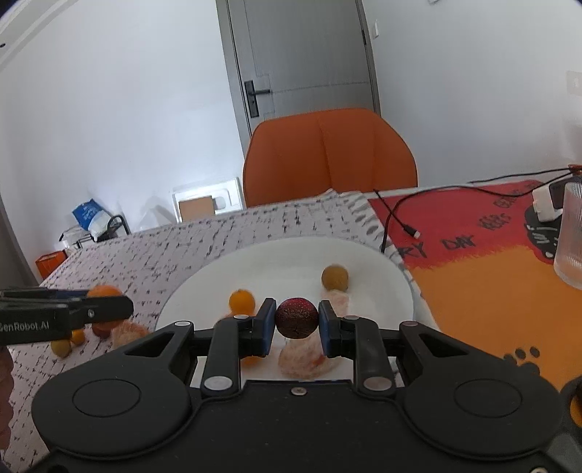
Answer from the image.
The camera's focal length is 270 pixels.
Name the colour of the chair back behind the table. The chair back is orange-brown.
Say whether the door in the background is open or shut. Shut
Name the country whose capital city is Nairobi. Kenya
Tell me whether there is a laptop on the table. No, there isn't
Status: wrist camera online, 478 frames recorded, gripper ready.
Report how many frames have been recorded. 478 frames have been recorded.
Can you measure the brownish-yellow fruit at x=335, y=277 to the white plate at x=291, y=258? I need it in centimetres. No need to be exact. approximately 6 cm
